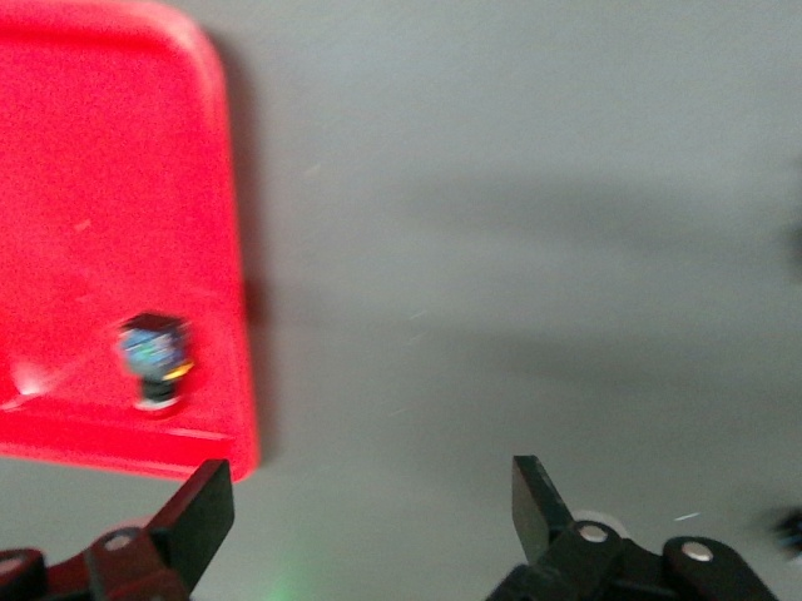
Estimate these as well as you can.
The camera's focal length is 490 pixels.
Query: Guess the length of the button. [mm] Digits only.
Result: 69
